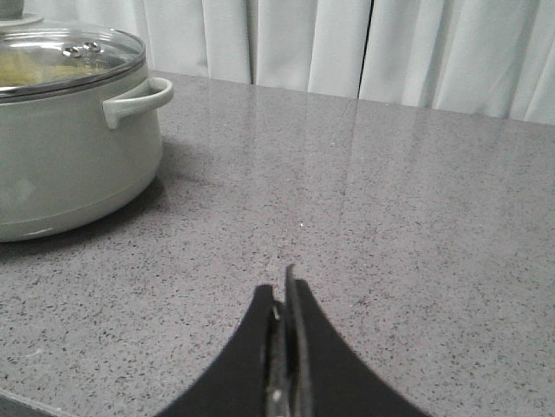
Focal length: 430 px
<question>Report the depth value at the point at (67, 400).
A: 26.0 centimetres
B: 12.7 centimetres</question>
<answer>A: 26.0 centimetres</answer>
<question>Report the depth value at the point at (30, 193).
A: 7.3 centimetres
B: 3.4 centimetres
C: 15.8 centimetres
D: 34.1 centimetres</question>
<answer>D: 34.1 centimetres</answer>
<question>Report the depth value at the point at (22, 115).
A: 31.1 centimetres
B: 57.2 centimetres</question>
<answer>A: 31.1 centimetres</answer>
